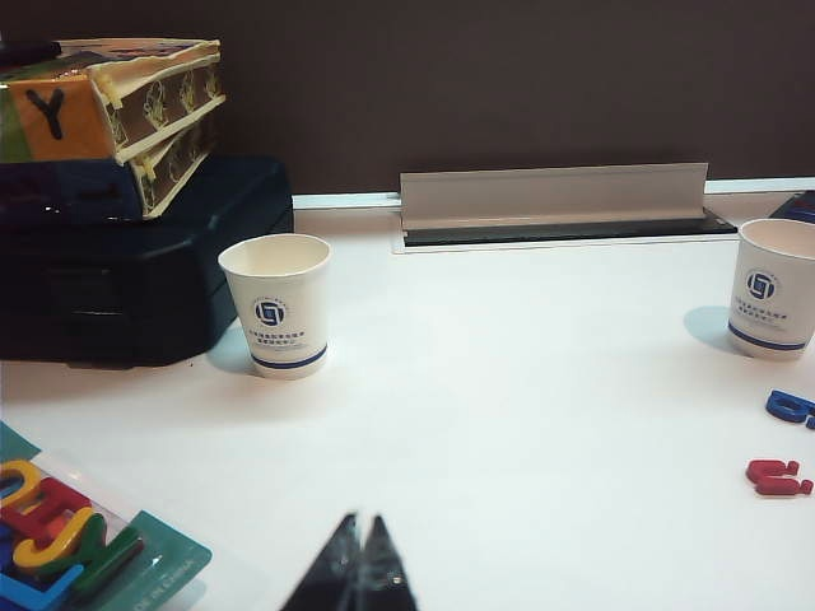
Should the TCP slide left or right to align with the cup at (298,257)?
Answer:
left
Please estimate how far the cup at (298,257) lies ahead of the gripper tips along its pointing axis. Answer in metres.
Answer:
0.317
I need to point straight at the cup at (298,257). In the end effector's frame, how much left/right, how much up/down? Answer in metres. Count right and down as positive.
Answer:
[-0.081, 0.092]
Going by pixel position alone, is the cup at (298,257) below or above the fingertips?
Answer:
above
